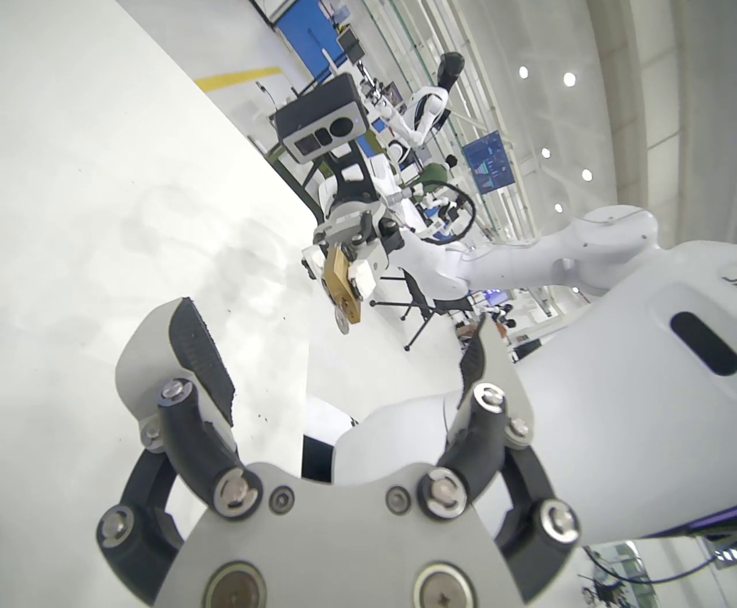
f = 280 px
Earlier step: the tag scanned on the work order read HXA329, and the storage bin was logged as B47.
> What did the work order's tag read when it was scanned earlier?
HXA329
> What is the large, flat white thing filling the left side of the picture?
A white tabletop
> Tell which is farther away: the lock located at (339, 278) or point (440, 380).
point (440, 380)
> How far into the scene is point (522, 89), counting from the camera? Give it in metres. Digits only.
4.1
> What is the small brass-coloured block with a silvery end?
It looks like a padlock, held in the other robot gripper.
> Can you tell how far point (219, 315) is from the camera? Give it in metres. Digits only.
0.3
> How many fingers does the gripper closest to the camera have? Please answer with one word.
Two
